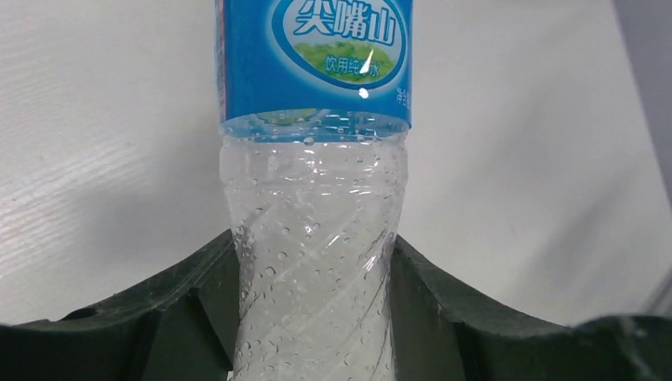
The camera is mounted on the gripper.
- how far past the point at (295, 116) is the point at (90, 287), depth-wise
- Roughly 114 mm.
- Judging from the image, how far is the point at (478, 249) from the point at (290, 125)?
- About 308 mm, straight-line.
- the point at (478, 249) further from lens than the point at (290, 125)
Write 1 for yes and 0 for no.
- 1
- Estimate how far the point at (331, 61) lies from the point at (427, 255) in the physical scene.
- About 265 mm, straight-line.
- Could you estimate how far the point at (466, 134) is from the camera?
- 368 mm from the camera.
